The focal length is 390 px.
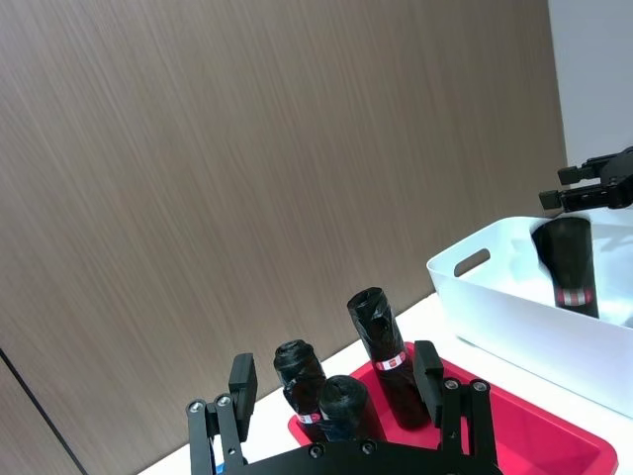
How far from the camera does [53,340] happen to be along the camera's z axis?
17.47 inches

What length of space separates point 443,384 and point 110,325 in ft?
1.436

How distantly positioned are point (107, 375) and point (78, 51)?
377mm

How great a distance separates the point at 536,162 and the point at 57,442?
89.6 centimetres

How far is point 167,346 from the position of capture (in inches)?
19.78

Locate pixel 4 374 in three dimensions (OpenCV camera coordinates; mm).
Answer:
(-347, 157, 426)

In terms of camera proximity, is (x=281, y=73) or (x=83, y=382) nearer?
(x=83, y=382)

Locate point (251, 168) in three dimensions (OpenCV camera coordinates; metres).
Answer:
(-0.090, -0.086, 0.525)

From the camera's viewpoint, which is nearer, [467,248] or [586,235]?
[586,235]

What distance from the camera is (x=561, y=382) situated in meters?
0.428

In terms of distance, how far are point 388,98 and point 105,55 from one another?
1.273 feet

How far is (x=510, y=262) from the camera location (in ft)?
2.028

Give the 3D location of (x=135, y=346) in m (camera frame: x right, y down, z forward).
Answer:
(-0.229, 0.143, 0.485)

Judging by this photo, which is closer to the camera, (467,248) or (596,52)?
(467,248)

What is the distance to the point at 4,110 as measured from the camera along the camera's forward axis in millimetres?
401

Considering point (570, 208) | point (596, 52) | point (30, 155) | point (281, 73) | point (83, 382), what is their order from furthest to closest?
point (596, 52) → point (281, 73) → point (83, 382) → point (30, 155) → point (570, 208)

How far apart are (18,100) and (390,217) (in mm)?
503

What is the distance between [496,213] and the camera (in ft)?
2.436

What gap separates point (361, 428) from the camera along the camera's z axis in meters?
0.281

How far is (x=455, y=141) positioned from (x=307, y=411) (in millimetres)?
515

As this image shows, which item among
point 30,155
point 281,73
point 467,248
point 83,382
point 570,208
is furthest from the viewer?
point 467,248

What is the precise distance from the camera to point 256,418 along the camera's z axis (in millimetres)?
542

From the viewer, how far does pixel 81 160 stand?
437mm
